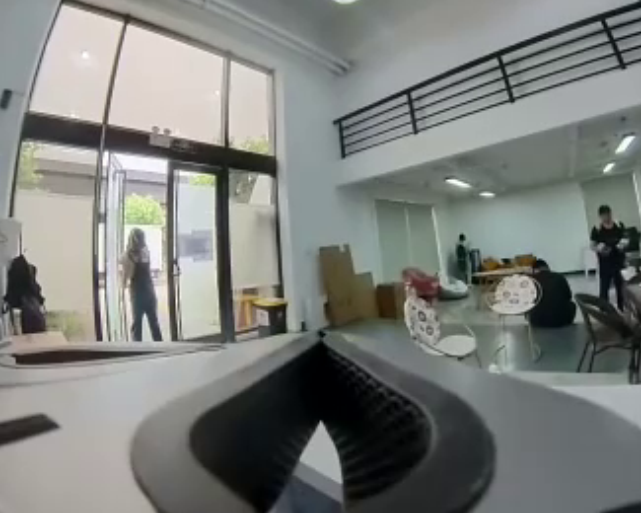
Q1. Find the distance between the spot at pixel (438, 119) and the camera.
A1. 3.89 m.

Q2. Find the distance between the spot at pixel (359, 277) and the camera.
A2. 4.94 m.

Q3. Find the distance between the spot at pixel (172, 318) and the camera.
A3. 3.57 m.

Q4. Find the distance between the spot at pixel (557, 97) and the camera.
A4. 2.67 m.

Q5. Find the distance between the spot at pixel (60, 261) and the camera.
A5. 2.65 m.

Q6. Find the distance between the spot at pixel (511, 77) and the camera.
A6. 3.04 m.

